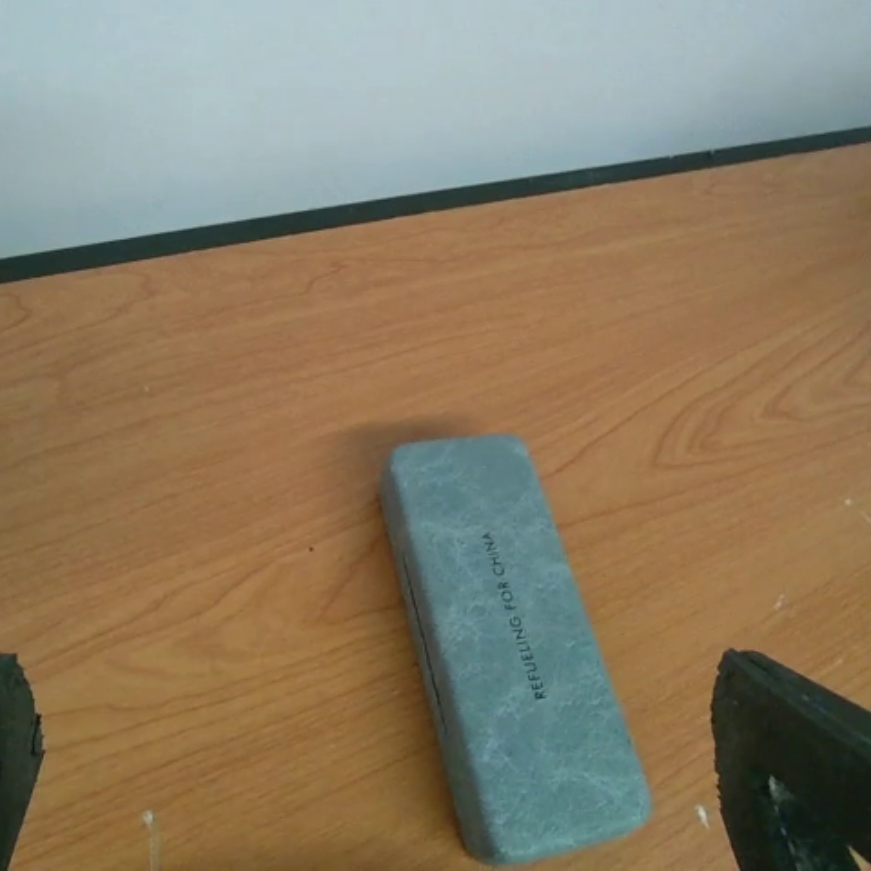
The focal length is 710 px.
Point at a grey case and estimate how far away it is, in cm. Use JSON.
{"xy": [545, 779], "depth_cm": 24.3}
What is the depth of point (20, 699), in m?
0.092
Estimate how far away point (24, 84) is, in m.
0.309
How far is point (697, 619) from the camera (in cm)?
32.9
